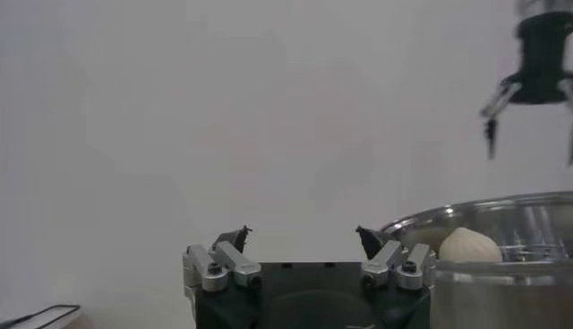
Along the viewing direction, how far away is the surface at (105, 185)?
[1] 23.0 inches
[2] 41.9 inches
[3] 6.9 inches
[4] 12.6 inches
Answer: 1
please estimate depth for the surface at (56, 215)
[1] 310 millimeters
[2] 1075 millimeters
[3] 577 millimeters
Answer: 3
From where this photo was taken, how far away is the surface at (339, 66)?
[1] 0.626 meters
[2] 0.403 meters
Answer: 1
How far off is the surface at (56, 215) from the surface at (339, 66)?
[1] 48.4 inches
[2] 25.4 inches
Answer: 2
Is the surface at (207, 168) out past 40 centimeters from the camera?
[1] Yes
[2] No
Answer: 1
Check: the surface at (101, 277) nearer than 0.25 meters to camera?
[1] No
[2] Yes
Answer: 1
